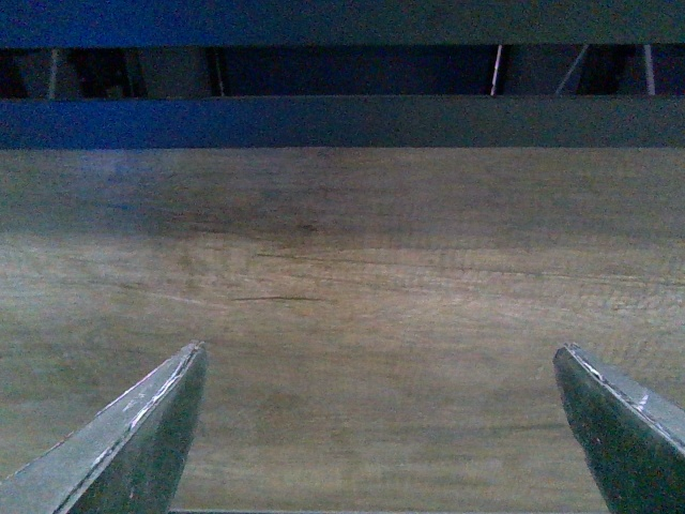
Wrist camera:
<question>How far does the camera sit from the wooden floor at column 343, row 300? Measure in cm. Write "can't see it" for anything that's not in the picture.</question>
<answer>29.5</answer>
